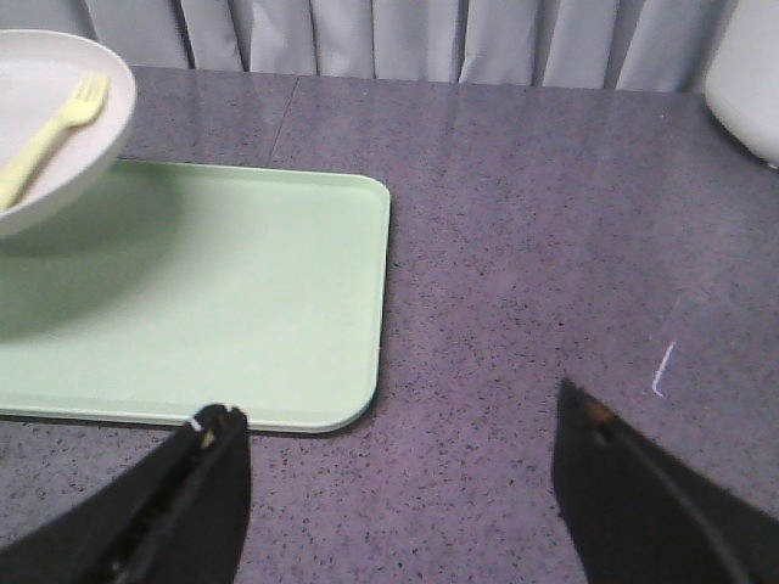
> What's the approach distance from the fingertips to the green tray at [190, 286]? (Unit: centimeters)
29.1 cm
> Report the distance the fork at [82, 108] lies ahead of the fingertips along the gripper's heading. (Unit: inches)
13.3 in
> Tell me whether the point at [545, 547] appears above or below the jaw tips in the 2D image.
below
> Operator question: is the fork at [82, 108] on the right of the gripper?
no
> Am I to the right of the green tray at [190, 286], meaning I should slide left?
yes
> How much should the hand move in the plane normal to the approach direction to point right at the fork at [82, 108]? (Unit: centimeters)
left: 21.8 cm; up: 3.3 cm
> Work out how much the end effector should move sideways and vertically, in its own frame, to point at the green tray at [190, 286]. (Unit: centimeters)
left: 14.1 cm; down: 8.1 cm
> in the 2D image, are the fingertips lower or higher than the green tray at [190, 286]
lower
